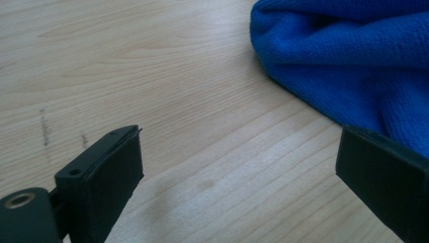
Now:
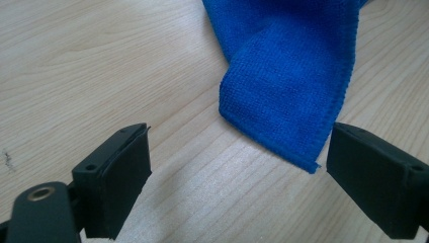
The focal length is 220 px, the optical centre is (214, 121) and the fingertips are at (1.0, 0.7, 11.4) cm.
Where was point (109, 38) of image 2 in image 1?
[180, 42]
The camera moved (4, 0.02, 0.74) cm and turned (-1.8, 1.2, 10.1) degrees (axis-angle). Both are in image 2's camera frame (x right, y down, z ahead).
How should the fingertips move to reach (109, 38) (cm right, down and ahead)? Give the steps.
Match in image 1: (180, 42)
Lens distortion: small
Corrected for the turn = (180, 42) rotated by (1.8, -1.2, -10.1) degrees = (161, 42)
Shift in x = 161 − 109 = 52 px
Pixels from centre = 161 − 214 = -53 px
Depth = (focal length × move right − pixels from centre × move ahead) ÷ shift = (220 × 4 − (-53) × 0.74) ÷ 52 = (880 − (-39.22)) ÷ 52 = 919.22 ÷ 52 = 17.7 cm
Right of the camera = (x − centre x) × depth ÷ focal length = (109 − 214) × 17.7 ÷ 220 = -8.4 cm
Down from the camera = (y − centre y) × depth ÷ focal length = (38 − 121) × 17.7 ÷ 220 = -6.7 cm
From the fingertips = (right, down, depth) − fingertips = (-8.4, -6.7, 17.7) − (1.0, 0.7, 11.4) = (-9.4, -7.4, 6.3) cm
Between the fingers? no
